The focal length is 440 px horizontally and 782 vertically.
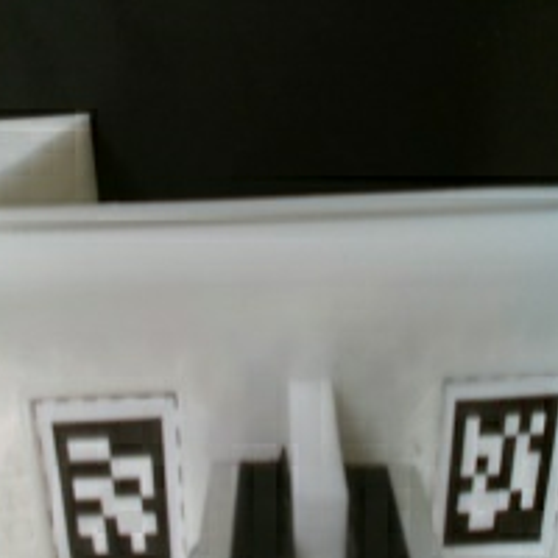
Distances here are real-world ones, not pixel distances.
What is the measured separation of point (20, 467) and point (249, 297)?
2.51 inches

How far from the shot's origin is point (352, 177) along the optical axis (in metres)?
0.14

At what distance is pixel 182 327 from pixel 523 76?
104 millimetres

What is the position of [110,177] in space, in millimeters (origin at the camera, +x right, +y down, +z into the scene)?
(-53, -18, 137)

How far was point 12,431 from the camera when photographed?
110mm

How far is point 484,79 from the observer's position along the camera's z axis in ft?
0.42

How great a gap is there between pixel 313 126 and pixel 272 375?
48 mm

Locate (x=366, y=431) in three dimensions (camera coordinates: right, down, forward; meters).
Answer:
(0.022, 0.022, 0.111)

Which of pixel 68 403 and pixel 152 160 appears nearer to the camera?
pixel 68 403

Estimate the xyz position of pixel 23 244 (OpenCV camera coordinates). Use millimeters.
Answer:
(-57, -4, 99)

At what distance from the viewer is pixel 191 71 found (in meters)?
0.13

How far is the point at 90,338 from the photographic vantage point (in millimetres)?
104

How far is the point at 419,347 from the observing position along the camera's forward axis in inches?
4.19

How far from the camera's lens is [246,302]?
103 mm

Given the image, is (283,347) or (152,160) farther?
(152,160)

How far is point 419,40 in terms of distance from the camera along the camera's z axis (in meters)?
0.13

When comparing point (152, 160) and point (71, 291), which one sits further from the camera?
point (152, 160)

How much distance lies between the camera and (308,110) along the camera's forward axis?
13.1cm
